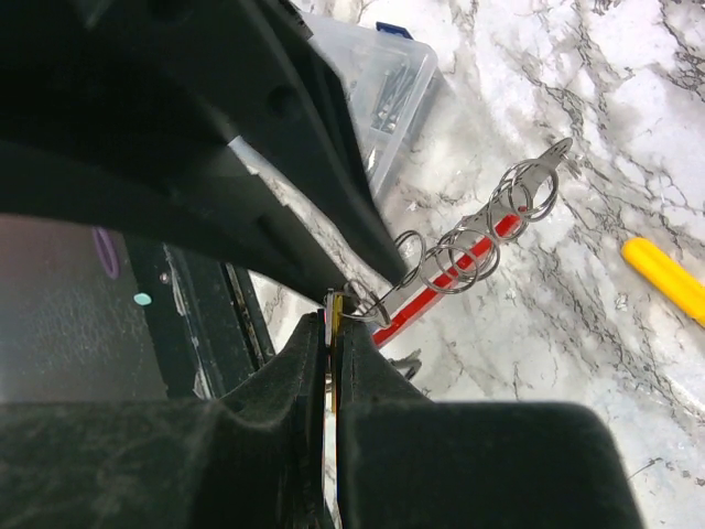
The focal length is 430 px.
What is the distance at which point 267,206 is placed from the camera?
134 mm

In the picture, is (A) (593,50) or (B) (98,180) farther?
(A) (593,50)

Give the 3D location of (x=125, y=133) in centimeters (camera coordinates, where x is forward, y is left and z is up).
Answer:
(9.5, 5.1, 3.0)

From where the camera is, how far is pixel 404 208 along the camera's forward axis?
0.350 metres

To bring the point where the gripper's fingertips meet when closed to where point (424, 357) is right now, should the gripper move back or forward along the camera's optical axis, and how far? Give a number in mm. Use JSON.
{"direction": "forward", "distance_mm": 187}

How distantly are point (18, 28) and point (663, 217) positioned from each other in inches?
12.51

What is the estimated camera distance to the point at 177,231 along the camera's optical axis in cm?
11.2

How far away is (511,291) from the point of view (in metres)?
0.308

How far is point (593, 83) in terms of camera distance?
290 mm

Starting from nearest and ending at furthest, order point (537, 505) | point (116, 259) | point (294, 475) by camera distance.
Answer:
point (537, 505) → point (294, 475) → point (116, 259)

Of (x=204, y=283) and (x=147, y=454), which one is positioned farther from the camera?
(x=204, y=283)

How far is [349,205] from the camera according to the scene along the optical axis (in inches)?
4.84

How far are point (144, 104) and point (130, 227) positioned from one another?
0.030m

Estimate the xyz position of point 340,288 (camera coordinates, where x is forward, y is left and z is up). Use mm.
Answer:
(150, 5, -7)

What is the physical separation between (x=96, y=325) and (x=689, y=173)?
607mm

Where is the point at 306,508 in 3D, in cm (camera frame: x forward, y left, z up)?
(8.2, 0.9, -4.6)

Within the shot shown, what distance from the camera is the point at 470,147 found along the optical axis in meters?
0.327

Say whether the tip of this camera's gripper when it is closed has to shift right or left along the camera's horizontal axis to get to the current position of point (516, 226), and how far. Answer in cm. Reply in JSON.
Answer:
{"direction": "right", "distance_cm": 6.4}

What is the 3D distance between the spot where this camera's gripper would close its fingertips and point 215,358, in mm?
329

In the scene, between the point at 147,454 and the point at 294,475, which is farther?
the point at 294,475

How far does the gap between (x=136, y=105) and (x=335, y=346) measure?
0.074m

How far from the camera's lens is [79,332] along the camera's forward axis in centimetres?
54.8

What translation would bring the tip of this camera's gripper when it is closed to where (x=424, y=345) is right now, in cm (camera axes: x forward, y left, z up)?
(18.8, -5.9, -4.1)

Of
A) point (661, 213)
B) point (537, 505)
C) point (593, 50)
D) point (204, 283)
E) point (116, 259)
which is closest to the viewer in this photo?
point (537, 505)

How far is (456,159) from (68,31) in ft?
0.950

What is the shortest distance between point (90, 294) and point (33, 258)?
0.152m

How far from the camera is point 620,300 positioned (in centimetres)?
27.7
